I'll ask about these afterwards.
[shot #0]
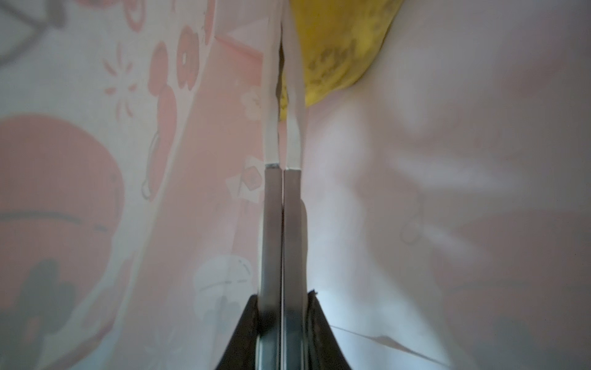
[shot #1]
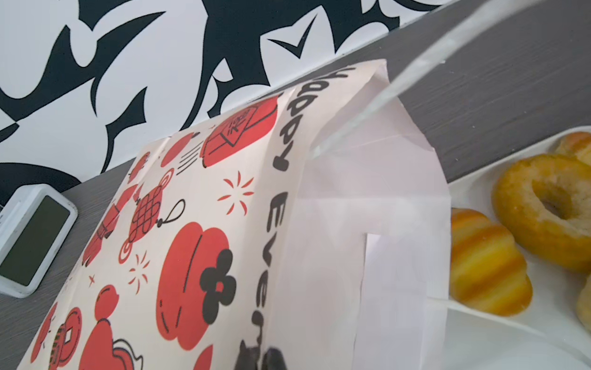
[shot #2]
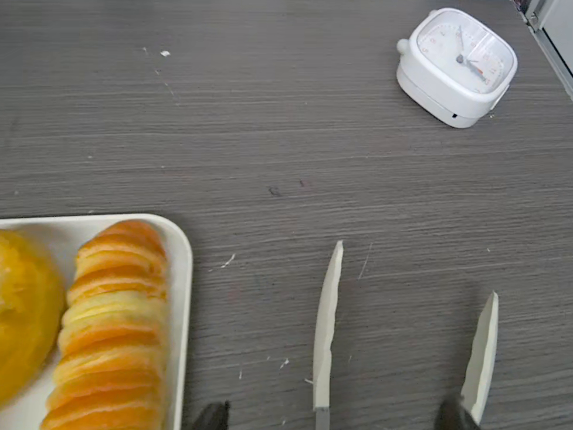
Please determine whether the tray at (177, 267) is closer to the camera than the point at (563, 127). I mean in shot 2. Yes.
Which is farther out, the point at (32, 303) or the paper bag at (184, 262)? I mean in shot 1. I think the point at (32, 303).
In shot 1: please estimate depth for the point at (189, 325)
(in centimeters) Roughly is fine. Close to 11 cm.
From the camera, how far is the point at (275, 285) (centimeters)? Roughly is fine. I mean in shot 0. 8 cm from the camera.
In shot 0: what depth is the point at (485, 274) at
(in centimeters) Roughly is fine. 11 cm, roughly.
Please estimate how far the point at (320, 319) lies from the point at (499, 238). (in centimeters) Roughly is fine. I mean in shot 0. 10 cm or so.
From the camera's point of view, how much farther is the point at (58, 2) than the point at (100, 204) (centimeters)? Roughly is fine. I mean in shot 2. About 12 cm.
